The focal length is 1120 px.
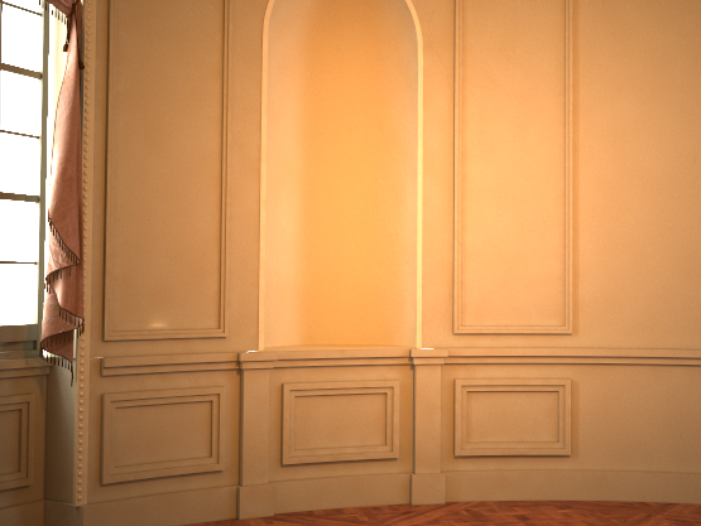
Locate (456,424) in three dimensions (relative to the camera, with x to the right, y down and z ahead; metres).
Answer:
(0.62, 0.94, 6.49)

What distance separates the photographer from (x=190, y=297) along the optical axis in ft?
19.7

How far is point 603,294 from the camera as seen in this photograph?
6.51 m

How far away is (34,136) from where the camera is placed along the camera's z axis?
5.72 metres

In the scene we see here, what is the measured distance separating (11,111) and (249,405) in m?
1.94

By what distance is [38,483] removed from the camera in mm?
5765

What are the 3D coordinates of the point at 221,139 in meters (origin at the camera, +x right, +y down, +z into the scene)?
(-0.69, -0.67, 6.11)

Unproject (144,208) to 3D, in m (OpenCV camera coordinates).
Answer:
(-1.05, -0.28, 5.86)

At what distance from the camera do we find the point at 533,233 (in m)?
6.55

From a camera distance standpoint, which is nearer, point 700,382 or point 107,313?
point 107,313

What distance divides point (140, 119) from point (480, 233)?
205 centimetres

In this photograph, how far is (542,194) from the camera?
21.5ft

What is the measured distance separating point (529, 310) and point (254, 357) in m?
1.65

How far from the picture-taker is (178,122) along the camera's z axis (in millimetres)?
5977

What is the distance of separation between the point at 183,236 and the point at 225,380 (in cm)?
81

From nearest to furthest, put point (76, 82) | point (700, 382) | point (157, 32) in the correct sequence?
point (76, 82) → point (157, 32) → point (700, 382)

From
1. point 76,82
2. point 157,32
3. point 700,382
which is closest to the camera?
point 76,82

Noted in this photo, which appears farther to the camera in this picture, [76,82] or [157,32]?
[157,32]

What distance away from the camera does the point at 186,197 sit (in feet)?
19.7

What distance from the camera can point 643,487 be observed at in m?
6.42

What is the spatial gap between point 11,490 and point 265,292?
68.2 inches

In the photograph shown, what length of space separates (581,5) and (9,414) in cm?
390

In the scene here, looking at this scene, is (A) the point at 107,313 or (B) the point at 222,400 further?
(B) the point at 222,400
